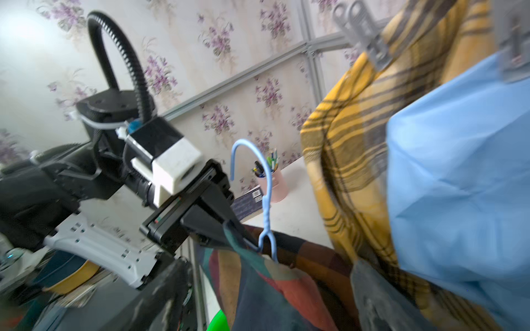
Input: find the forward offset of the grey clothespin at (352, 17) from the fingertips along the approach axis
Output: 8.5 cm
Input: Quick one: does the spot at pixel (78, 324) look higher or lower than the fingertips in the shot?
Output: lower
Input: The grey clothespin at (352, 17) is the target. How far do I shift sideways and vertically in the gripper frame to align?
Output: 5.4 cm right / 11.4 cm up
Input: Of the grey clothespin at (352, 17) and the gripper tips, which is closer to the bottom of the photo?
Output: the gripper tips
